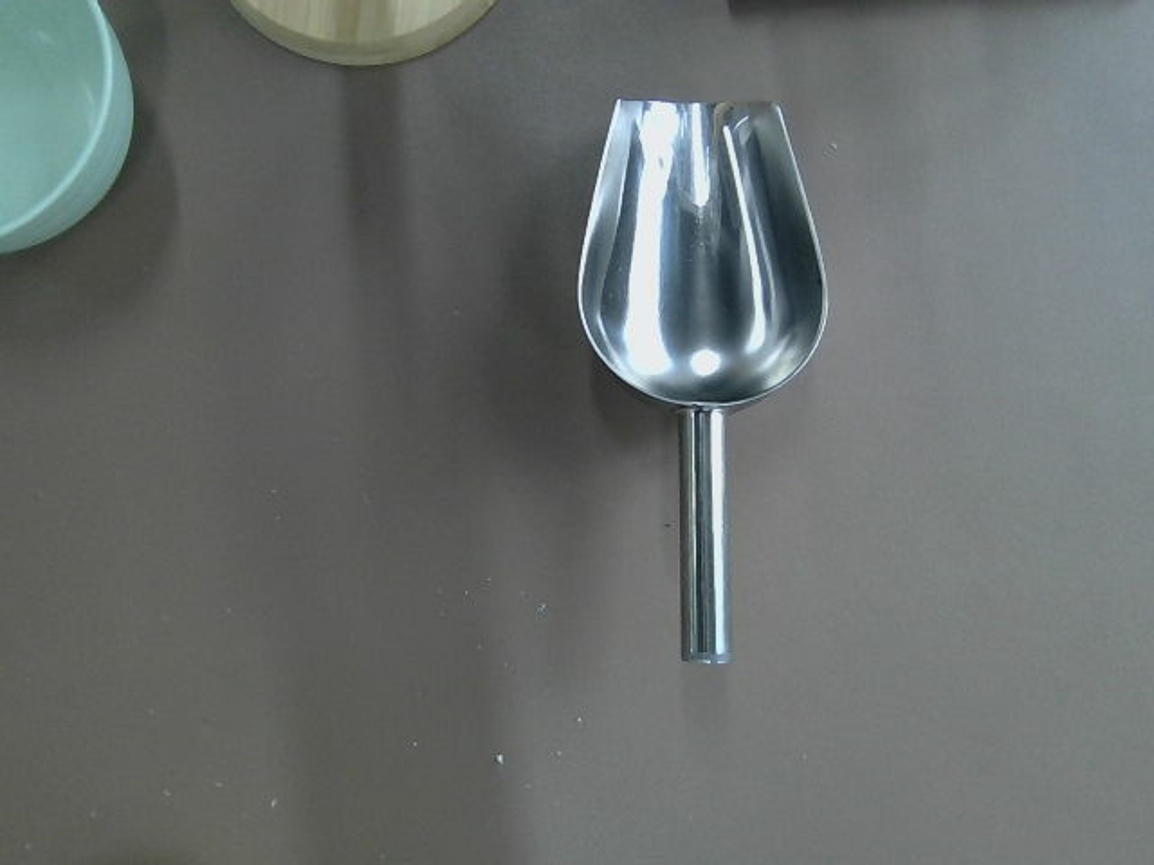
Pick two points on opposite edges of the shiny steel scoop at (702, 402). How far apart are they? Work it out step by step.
True size ≈ 23.5 cm
Endpoints: (702, 103), (702, 662)
Apparent size = 662 − 103 = 559 px
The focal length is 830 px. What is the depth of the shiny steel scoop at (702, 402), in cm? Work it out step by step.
Depth = focal length × true size / apparent size = 830 × 23.5 / 559 = 34.9 cm
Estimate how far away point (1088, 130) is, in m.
0.37
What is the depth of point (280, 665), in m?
0.36
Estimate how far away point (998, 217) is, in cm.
36.9
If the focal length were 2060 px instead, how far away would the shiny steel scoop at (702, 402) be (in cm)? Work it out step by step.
Depth = focal length × true size / apparent size = 2060 × 23.5 / 559 = 86.6 cm
